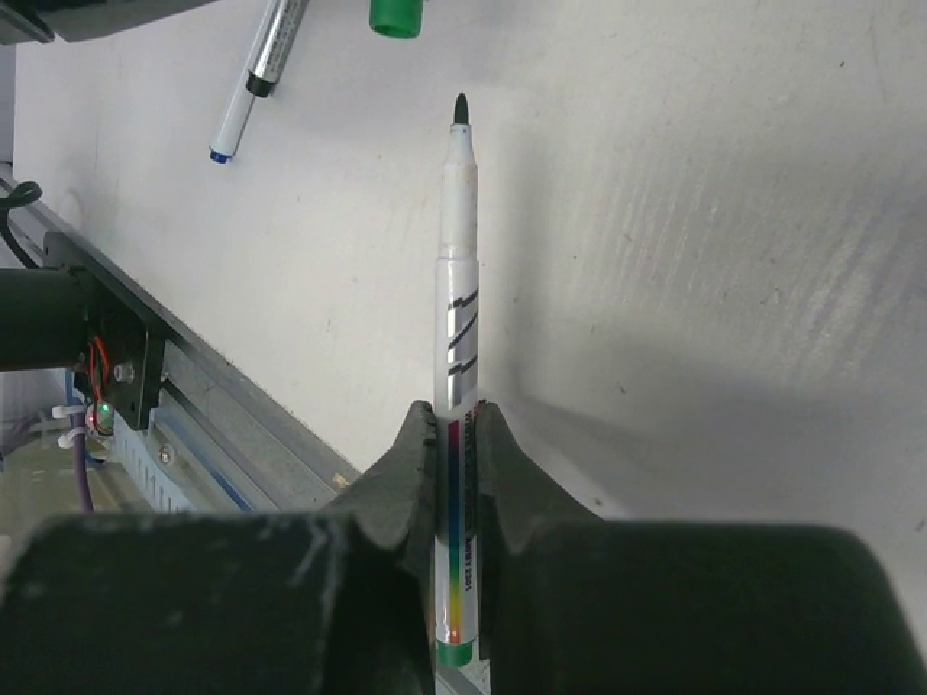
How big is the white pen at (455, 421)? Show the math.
True size ≈ 12.9 cm
Edge pixels: (454, 666), (457, 102)
Size in pixels = √((457 - 454)² + (666 - 102)²) = 564 px
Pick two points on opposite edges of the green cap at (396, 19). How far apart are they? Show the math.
True size ≈ 1.1 cm
Edge pixels: (370, 19), (420, 19)
Size in pixels = 420 - 370 = 50 px
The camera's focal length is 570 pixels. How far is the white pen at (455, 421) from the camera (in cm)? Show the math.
Depth = focal length · true size / size in pixels = 570 · 12.9 / 564 = 13.0 cm
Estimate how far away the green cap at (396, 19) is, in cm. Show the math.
Depth = focal length · true size / size in pixels = 570 · 1.1 / 50 = 12.5 cm
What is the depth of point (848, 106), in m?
0.10
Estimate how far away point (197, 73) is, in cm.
26.4
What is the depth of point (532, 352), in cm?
15.1
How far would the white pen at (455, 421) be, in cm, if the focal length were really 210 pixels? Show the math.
Depth = focal length · true size / size in pixels = 210 · 12.9 / 564 = 4.8 cm
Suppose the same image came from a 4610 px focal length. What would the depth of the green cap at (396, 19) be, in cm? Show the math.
Depth = focal length · true size / size in pixels = 4610 · 1.1 / 50 = 101.4 cm
